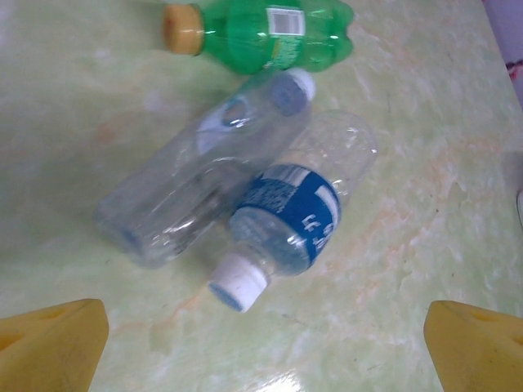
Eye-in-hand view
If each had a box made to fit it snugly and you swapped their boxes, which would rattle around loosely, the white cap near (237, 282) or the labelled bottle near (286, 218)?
the white cap
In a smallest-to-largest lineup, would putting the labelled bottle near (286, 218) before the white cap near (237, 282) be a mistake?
yes
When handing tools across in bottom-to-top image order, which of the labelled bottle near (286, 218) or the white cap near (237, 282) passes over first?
the white cap
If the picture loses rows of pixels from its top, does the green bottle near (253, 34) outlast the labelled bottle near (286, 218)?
no
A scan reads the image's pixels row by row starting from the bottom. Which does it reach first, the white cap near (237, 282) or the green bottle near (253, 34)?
the white cap
